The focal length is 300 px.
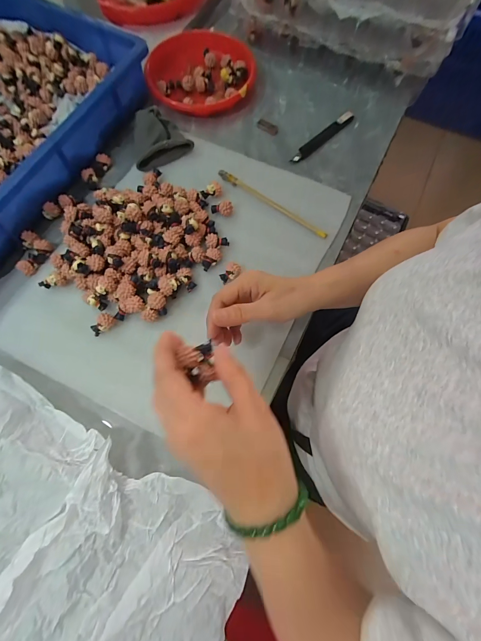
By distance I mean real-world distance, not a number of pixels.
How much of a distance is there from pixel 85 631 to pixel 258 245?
42.6 centimetres

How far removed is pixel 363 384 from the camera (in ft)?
0.79

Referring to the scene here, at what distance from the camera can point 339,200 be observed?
0.44m

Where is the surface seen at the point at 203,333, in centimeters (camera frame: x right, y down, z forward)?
(-4.7, 1.7, 37.5)

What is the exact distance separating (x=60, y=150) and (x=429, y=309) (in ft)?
1.54

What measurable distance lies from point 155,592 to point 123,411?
0.17m

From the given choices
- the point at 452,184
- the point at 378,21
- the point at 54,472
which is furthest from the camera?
the point at 452,184

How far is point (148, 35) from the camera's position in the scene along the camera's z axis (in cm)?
60.9

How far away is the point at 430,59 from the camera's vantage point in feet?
1.53

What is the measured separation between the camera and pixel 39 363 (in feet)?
1.18

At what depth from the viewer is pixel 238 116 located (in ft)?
1.61

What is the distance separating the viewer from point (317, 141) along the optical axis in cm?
47.1

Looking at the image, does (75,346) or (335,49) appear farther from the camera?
(335,49)

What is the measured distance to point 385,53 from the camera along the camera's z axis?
0.48 metres

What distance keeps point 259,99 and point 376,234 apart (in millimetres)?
833

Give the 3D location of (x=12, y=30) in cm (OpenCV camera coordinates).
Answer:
(-37.7, -47.8, 49.4)

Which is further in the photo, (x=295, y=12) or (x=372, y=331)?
(x=295, y=12)

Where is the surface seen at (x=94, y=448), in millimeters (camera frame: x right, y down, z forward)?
(-147, 130, 303)

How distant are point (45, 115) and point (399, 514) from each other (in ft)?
2.16

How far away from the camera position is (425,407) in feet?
0.62

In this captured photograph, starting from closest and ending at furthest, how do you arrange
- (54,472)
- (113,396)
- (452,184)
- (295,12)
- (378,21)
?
1. (54,472)
2. (113,396)
3. (378,21)
4. (295,12)
5. (452,184)

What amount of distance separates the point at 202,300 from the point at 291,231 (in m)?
0.16

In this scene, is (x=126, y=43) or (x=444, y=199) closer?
(x=126, y=43)
